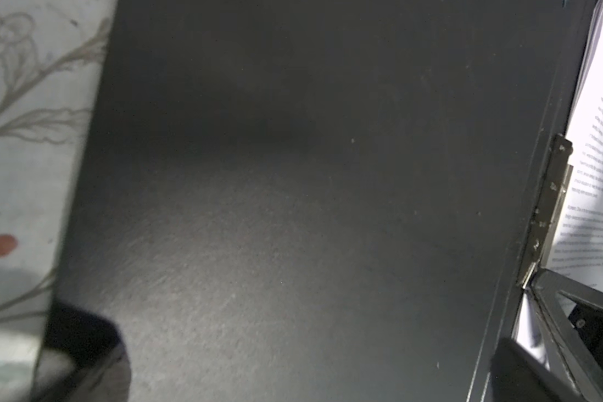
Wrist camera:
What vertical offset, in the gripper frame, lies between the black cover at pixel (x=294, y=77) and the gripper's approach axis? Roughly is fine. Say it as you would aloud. Up by six centimetres
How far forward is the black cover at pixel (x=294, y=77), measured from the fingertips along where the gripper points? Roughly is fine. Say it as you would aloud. Five centimetres
